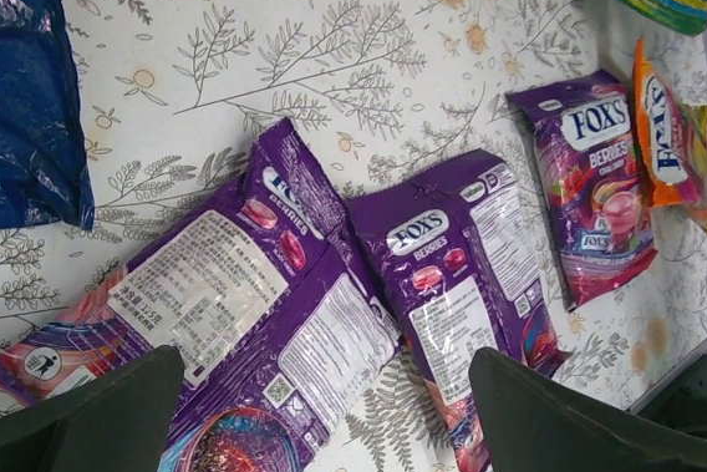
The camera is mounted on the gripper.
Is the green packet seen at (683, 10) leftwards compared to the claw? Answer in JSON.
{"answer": false}
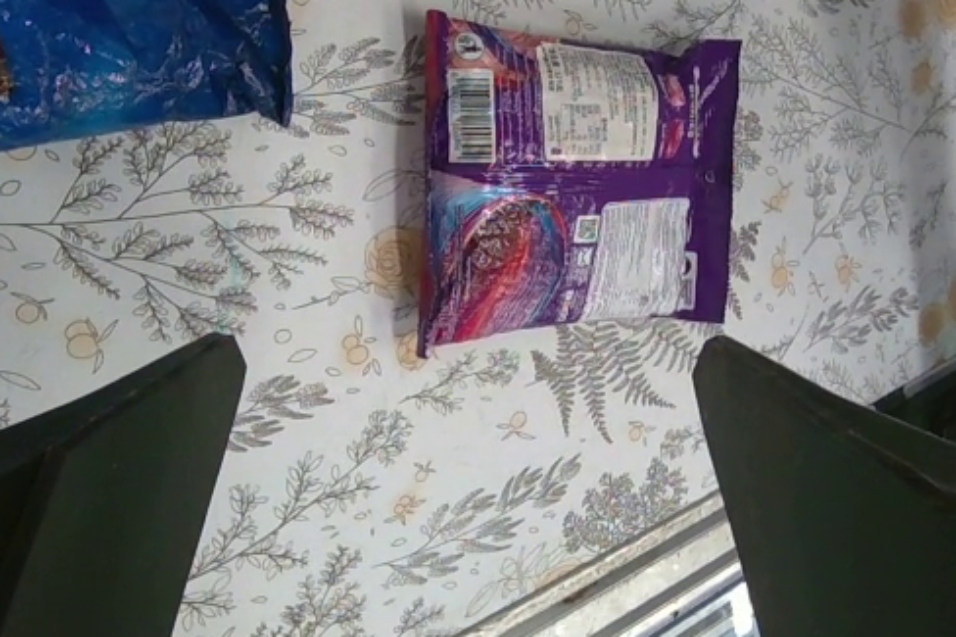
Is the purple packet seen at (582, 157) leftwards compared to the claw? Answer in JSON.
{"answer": false}
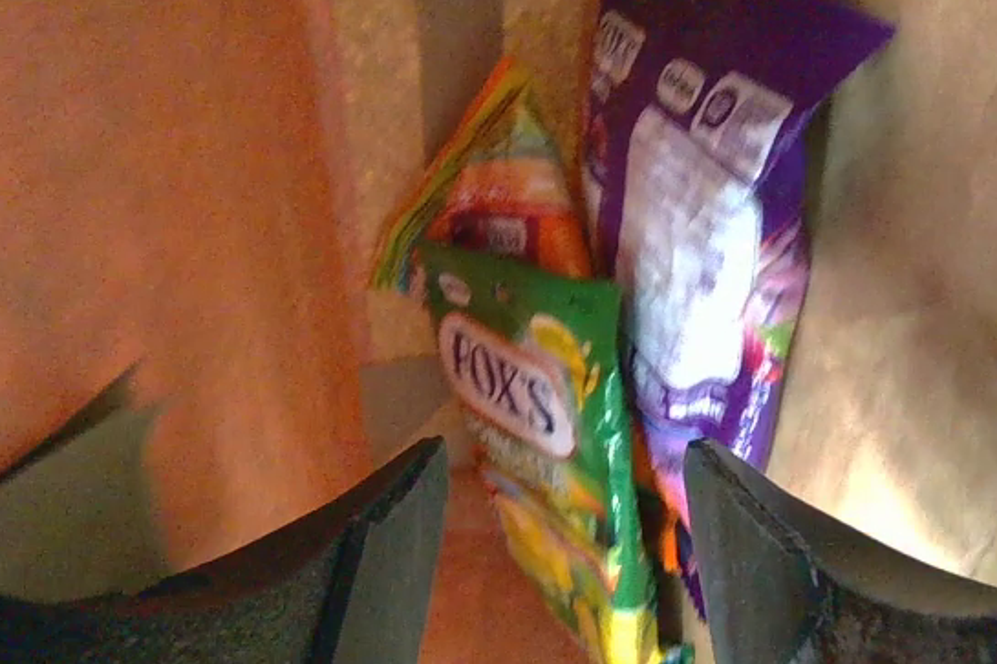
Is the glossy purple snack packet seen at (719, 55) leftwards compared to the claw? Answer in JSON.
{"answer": false}
